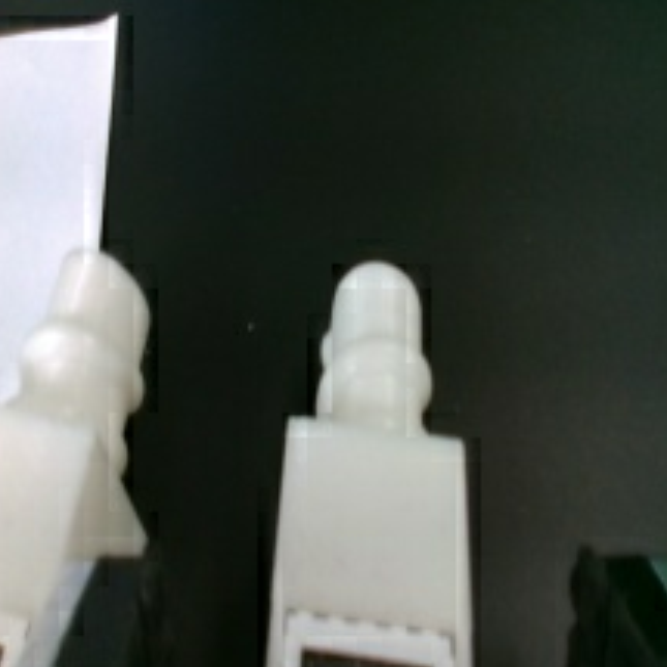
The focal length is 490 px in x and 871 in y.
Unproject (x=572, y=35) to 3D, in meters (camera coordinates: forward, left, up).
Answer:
(0.165, -0.081, 0.057)

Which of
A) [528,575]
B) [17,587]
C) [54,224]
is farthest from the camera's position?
[54,224]

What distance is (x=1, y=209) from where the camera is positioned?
138 mm

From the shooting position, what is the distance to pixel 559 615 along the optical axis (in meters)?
0.103

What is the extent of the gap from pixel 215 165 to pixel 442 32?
0.080 metres

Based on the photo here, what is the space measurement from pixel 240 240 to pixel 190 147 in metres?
0.027

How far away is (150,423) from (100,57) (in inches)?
3.24

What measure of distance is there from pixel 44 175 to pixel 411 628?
5.17 inches

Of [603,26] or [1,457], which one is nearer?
[1,457]

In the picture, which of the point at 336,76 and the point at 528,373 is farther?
the point at 336,76

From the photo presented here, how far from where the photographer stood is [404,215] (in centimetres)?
13.9

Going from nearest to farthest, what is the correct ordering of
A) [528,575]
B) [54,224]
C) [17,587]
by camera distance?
[17,587], [528,575], [54,224]

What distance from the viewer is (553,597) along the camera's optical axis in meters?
0.104

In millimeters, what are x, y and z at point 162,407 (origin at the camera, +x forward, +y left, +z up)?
(119, 41, -10)

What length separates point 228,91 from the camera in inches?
6.14

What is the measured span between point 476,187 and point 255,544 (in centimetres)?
8.4

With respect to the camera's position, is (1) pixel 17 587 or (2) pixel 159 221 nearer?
(1) pixel 17 587

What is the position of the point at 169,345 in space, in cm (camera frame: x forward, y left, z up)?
(12.5, 4.2, -0.2)

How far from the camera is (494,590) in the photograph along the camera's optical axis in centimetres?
10.5

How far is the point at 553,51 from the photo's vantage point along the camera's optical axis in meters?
0.162

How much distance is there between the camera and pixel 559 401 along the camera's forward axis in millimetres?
119

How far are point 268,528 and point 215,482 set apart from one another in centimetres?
1.4

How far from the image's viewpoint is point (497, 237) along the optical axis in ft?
0.445
